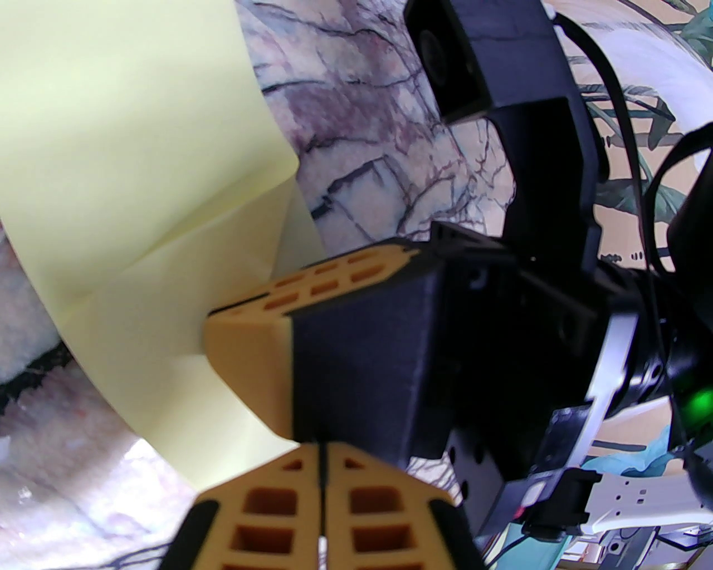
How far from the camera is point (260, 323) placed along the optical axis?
0.085 m

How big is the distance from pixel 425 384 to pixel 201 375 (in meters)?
0.070

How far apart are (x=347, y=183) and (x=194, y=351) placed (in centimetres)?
9.5

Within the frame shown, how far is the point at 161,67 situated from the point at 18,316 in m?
0.085

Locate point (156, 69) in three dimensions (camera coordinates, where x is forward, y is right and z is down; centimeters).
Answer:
(9.4, -5.2, -6.4)

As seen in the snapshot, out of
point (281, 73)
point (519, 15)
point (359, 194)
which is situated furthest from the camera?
point (359, 194)

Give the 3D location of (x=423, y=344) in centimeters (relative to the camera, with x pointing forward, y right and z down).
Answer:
(8.2, 2.3, 1.6)

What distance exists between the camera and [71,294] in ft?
0.269

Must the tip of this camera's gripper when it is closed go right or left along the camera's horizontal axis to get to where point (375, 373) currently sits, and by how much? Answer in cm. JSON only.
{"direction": "right", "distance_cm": 1.7}

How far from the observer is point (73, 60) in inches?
2.90

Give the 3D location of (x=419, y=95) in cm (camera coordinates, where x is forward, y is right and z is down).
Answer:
(20.6, 6.0, -11.1)

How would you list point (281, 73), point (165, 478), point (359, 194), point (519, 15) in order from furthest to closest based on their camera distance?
point (359, 194)
point (281, 73)
point (165, 478)
point (519, 15)

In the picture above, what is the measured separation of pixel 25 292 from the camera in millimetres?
72

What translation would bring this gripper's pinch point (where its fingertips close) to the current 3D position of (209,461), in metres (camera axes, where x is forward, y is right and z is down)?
(0.022, -0.035, 0.020)

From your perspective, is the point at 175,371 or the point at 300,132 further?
the point at 300,132

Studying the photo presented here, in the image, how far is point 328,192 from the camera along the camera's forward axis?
0.151 metres

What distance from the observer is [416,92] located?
0.203 meters

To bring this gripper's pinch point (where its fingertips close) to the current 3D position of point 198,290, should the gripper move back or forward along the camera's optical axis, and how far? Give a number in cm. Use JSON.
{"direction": "forward", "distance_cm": 1.9}

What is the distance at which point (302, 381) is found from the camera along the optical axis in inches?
3.34

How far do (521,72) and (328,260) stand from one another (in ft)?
0.278

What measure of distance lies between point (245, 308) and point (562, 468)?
0.313 ft

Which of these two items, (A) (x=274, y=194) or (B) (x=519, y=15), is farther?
(A) (x=274, y=194)

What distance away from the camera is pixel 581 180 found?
2.95 inches

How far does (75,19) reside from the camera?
7.0 cm

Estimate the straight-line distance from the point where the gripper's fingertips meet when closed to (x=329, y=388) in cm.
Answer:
2.1

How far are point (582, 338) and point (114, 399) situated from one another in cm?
12.0

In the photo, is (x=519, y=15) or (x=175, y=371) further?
(x=175, y=371)
